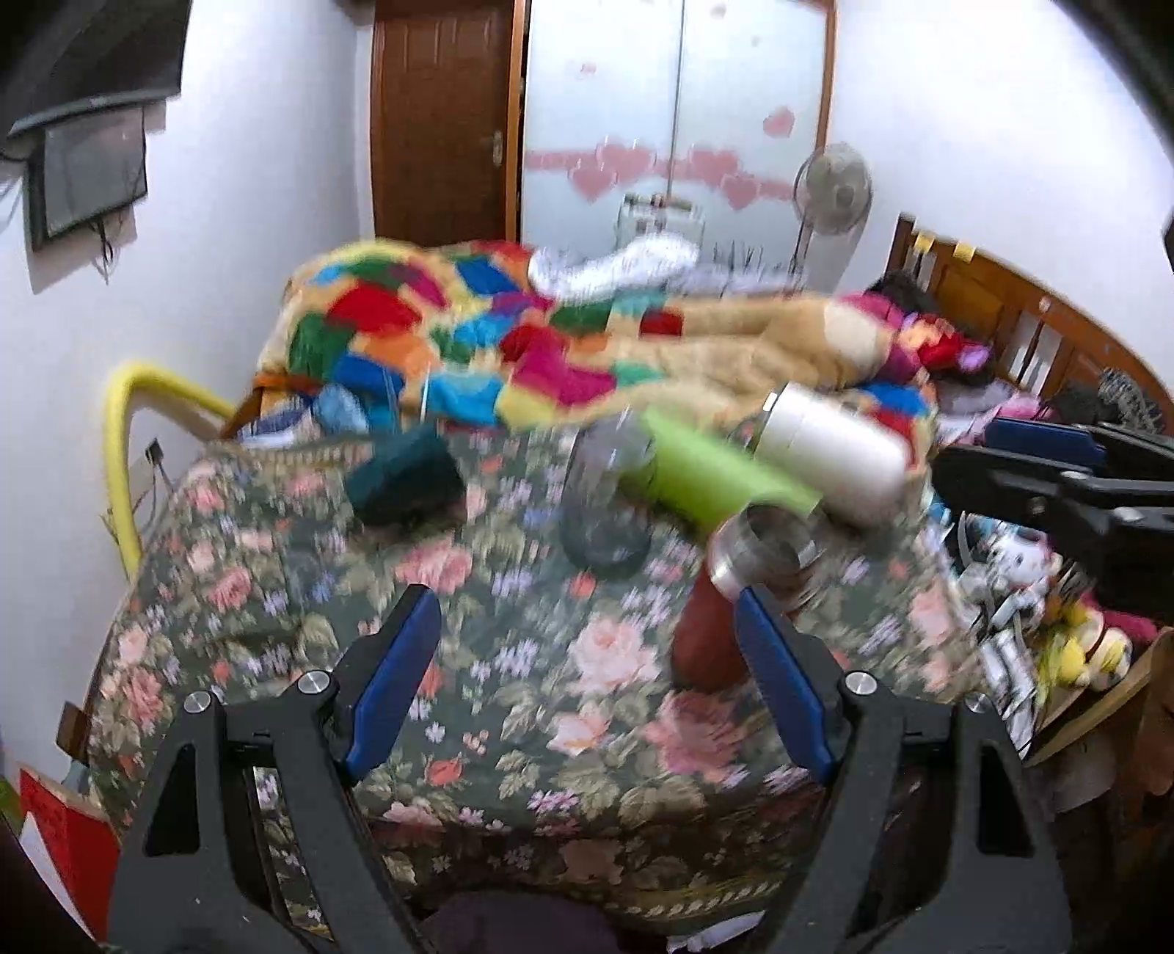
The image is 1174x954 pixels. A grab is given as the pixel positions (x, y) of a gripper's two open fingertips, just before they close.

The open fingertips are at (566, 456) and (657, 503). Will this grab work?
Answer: Yes

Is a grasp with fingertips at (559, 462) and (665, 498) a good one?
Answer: Yes

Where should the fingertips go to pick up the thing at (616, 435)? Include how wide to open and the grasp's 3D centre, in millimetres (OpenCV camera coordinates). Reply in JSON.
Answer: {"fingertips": [[553, 473], [668, 485]], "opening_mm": 82, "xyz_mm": [15, 4, 319]}

